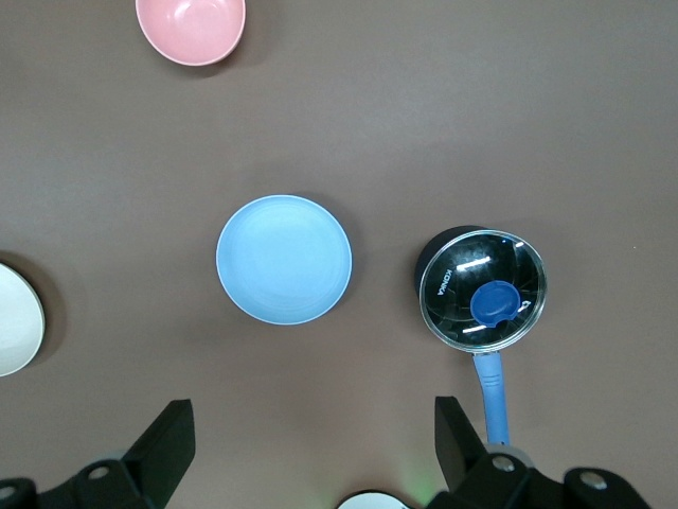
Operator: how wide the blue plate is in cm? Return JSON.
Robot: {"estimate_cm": 20.0}
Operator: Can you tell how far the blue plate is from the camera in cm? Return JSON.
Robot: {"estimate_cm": 62.6}
